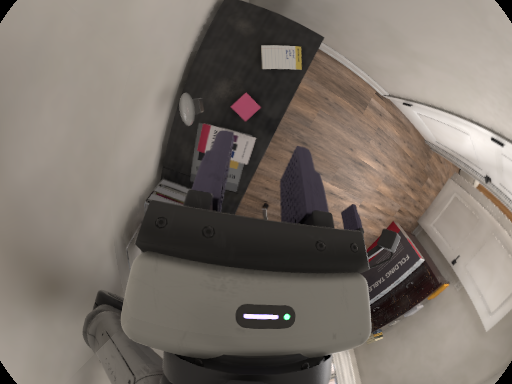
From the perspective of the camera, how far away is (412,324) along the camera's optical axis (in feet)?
4.844

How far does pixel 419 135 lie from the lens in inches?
53.94

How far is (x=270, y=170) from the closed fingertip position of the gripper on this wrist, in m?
1.473

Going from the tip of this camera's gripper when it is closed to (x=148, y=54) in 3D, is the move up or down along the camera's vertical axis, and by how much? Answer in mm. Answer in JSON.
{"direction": "up", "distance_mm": 296}

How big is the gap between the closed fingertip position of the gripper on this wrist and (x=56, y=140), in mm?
310

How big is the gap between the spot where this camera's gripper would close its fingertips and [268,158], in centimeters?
142.6

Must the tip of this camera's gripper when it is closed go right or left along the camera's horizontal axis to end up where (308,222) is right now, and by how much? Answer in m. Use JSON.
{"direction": "right", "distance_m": 0.023}

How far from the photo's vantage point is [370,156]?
4.983 ft

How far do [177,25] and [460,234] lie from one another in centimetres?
315.6

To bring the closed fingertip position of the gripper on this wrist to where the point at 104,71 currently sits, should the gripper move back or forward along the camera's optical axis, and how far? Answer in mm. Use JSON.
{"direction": "forward", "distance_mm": 66}

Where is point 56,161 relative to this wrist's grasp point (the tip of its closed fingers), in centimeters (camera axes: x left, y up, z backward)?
(31.9, 2.5, -3.7)

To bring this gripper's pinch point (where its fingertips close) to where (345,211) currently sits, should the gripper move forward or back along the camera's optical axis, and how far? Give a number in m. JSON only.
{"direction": "forward", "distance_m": 0.211}

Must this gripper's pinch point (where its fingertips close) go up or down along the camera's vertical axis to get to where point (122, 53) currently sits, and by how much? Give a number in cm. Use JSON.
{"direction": "up", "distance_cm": 23.6}

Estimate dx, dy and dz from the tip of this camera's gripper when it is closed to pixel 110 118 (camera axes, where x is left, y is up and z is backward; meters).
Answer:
(0.310, 0.132, -0.155)

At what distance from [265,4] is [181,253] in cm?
129.9

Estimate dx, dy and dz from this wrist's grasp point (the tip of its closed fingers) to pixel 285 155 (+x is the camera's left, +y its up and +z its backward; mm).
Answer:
(-245, 283, -1387)

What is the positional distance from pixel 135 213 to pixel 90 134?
476 millimetres

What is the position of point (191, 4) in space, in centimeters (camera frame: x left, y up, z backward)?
(17.8, 51.8, -29.8)

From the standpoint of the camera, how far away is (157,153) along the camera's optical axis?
682mm

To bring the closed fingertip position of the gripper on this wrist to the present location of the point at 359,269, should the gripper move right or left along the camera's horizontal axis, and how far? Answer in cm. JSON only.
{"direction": "right", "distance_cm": 4.1}
